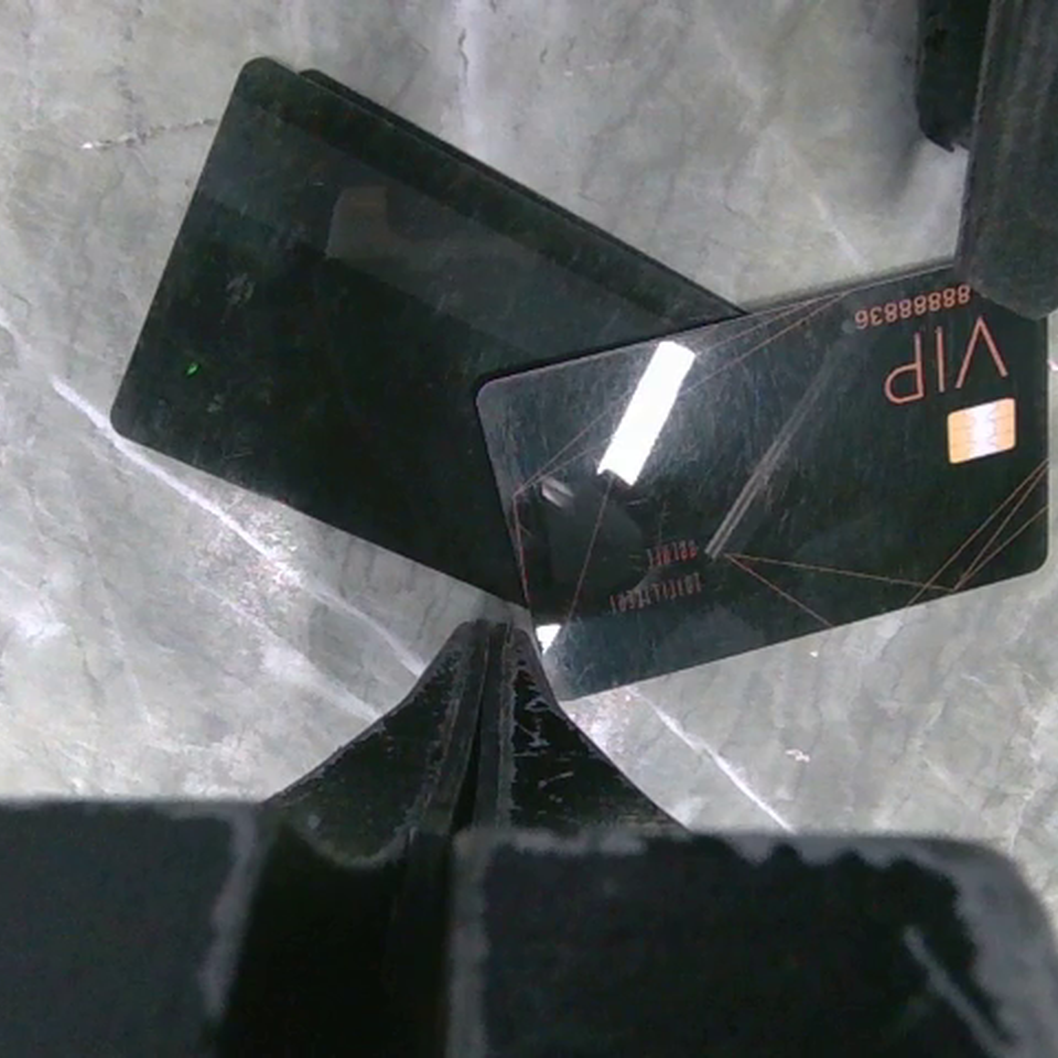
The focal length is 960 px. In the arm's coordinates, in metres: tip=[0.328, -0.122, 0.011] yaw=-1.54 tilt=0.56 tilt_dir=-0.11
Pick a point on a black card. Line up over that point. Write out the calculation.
Black card: at (768, 472)
Going straight down, the gripper lands at: (495, 636)
Gap right in the image ≈ 0.042 m
Gap up in the image ≈ 0.028 m
Image right, in the arm's axes = (cos(yaw), sin(yaw)) = (cos(-1.54), sin(-1.54)) = (0.031, -1.000)
Image up, in the arm's axes = (-sin(yaw), cos(yaw)) = (1.000, 0.031)
Move = gap right · image right + gap up · image up = 0.042 · (0.031, -1.000) + 0.028 · (1.000, 0.031) = (0.029, -0.041) m
Target = tip + move = (0.328, -0.122) + (0.029, -0.041) = (0.357, -0.163) m
Distance to move = √(0.029² + (-0.041)²) = 0.050 m
Lined up before moving (within 0.02 m)? 0.050 ≥ 0.02, so no
